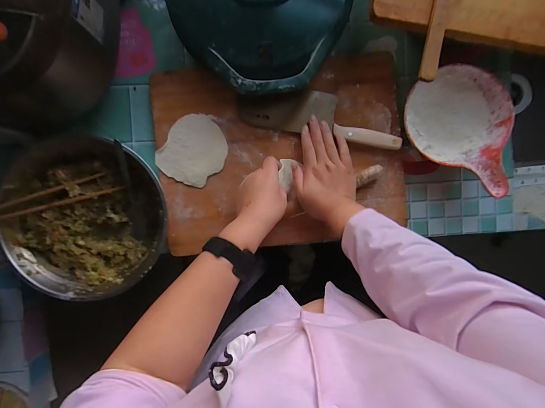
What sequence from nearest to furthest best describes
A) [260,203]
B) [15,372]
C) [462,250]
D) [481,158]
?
[260,203] → [481,158] → [15,372] → [462,250]

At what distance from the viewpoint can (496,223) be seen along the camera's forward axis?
55.5 centimetres

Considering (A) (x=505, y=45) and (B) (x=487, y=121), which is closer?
(A) (x=505, y=45)

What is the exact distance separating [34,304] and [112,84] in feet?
1.452

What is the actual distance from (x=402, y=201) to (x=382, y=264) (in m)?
0.209

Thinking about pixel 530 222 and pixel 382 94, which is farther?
pixel 530 222

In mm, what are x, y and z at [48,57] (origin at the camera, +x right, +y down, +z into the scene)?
(-255, -167, 331)

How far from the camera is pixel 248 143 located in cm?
51.2

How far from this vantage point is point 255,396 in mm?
177

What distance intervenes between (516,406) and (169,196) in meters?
0.486

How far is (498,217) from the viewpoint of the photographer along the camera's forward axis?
1.820 ft

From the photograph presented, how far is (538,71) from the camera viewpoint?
0.724m

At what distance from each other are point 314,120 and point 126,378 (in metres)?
0.425

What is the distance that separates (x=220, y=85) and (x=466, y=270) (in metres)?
0.451

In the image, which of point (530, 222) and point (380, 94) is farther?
point (530, 222)

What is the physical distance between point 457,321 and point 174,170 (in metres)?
0.446

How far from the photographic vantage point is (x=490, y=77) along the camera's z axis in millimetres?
477

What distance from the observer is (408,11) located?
41.0cm

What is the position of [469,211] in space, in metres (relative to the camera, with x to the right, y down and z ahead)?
(0.376, 0.015, 0.554)

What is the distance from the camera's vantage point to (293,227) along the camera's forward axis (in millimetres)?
514

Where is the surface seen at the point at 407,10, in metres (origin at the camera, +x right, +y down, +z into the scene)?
(0.191, -0.274, 0.410)

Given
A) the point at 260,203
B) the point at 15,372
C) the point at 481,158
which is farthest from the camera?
the point at 15,372

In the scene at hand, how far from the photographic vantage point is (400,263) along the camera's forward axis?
34.3cm
